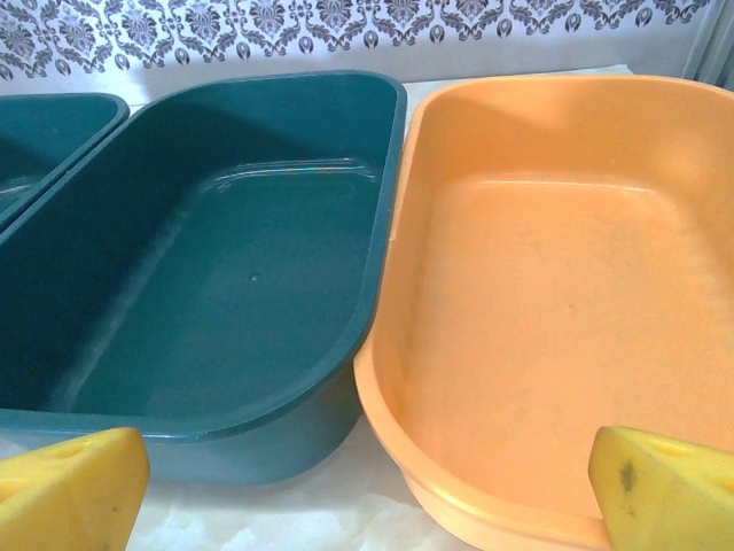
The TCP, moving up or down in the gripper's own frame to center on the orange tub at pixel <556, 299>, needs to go 3.0 cm down.
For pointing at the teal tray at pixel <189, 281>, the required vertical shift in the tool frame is down.
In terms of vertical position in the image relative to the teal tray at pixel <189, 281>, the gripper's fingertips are further down.
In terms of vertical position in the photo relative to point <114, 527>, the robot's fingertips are further up.
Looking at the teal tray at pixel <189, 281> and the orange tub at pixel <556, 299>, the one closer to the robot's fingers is the orange tub.
